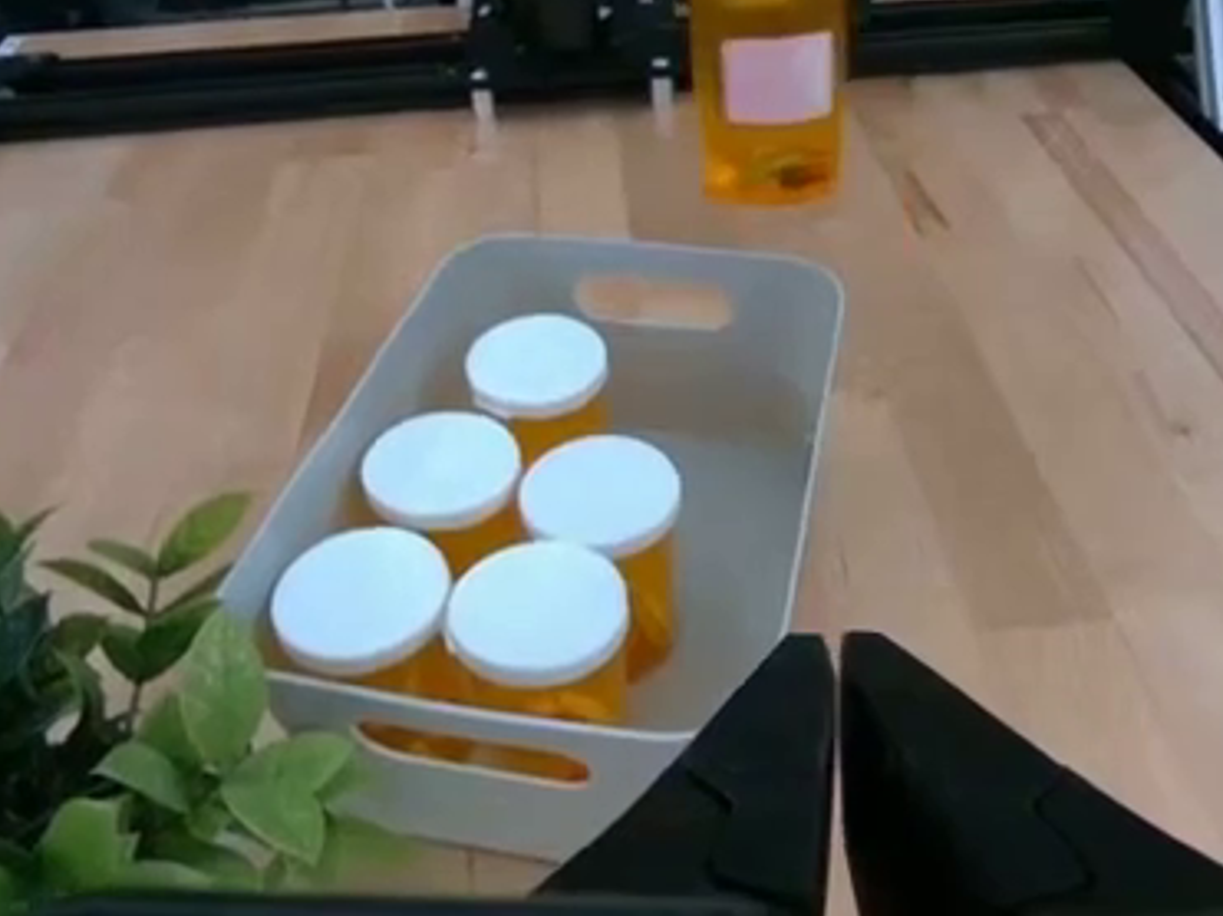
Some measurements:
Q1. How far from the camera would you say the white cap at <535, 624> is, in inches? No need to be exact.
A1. 10 in

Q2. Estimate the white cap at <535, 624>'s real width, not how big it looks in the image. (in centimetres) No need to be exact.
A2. 4 cm

